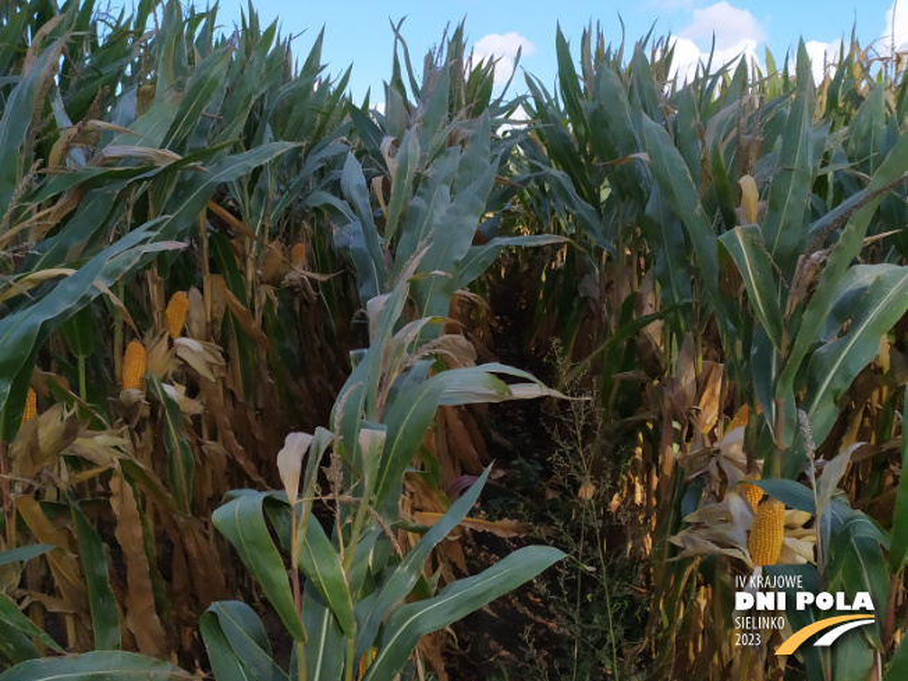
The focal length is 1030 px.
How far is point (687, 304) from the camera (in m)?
2.496
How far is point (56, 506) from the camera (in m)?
2.096
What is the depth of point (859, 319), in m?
1.937
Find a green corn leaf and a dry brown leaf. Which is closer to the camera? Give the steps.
Green corn leaf: at (793, 176), depth ≈ 200.2 cm
Dry brown leaf: at (137, 571), depth ≈ 221.6 cm
Comparison: 200.2 < 221.6
Closer to the camera: green corn leaf
